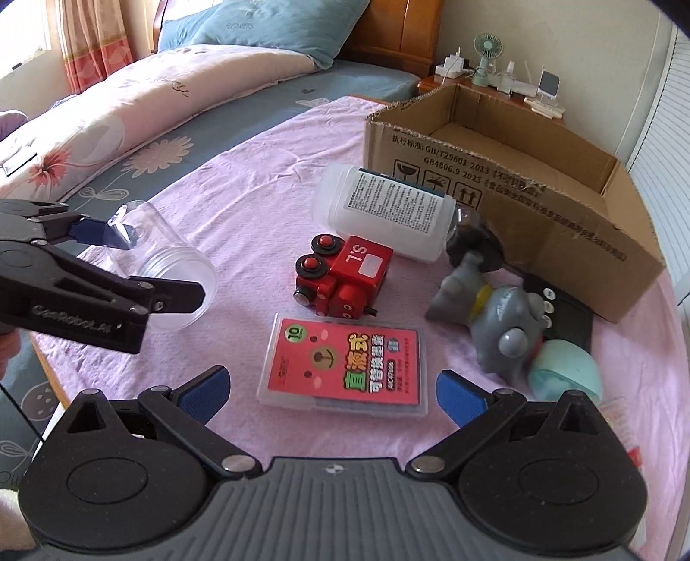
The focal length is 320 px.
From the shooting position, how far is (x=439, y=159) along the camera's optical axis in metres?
0.199

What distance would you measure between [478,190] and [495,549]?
0.696 feet

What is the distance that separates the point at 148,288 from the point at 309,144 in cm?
27.7

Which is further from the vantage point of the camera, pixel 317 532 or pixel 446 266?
pixel 446 266

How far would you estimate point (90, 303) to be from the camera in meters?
0.092

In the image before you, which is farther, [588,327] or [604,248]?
[588,327]

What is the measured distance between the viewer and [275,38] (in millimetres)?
788

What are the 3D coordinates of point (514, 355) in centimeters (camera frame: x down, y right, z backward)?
(3.2, 9.6, -15.2)

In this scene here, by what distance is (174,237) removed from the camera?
17.2cm

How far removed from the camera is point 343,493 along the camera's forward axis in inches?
1.94

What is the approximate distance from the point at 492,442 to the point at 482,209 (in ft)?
0.606

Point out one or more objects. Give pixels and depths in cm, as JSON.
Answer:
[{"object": "red toy train", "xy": [341, 276], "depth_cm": 18.3}, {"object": "white bottle", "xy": [384, 212], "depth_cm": 18.0}, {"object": "teal ball", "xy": [565, 371], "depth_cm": 15.0}, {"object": "black remote", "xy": [565, 311], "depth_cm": 19.4}, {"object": "red card case", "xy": [349, 367], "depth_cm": 16.5}, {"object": "open cardboard box", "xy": [518, 190], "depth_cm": 18.0}]

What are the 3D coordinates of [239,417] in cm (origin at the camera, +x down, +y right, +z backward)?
(6.4, -5.0, -15.6)

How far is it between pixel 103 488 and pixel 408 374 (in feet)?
0.486

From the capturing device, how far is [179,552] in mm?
32

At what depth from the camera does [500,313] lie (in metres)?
0.156

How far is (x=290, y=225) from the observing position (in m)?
0.251

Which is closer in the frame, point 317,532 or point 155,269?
point 317,532
